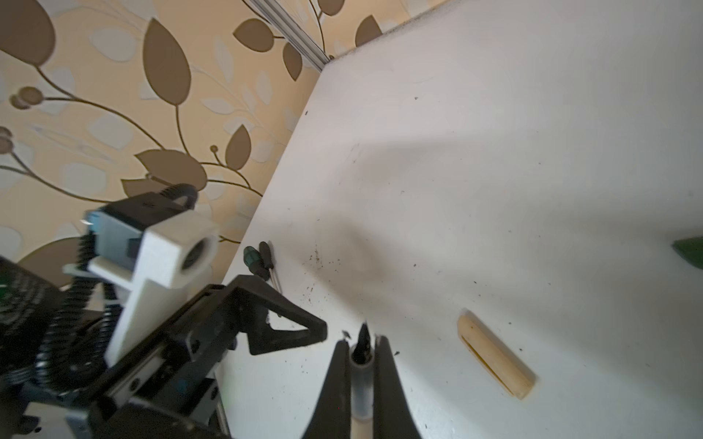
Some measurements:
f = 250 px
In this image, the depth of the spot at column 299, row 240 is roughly 43cm.
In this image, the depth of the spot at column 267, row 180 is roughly 71cm.
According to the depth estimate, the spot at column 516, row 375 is 16cm from the camera.
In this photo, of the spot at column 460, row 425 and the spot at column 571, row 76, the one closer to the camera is the spot at column 460, row 425.
